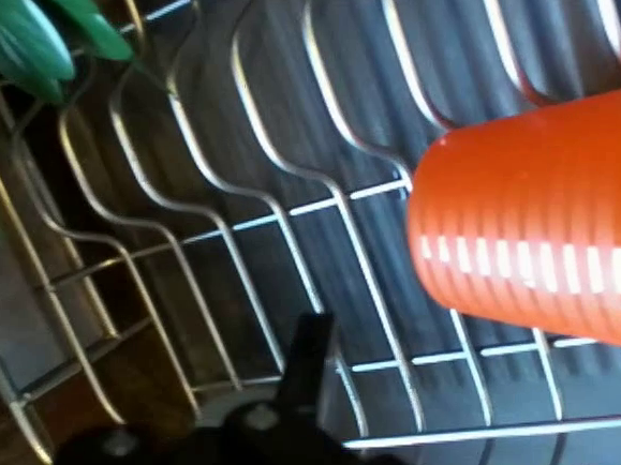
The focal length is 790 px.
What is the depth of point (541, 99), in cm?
23.8
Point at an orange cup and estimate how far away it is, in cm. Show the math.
Pixel: (564, 225)
Edge pixels: (569, 335), (591, 96)
Size in the image = sqrt((591 - 569)^2 + (335 - 96)^2) = 240 px
Real size ≈ 6.4 cm
Distance from the camera = focal length * real size / size in the image = 790 * 6.4 / 240 = 21.1 cm
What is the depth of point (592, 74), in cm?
24.8
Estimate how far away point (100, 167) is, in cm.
33.7
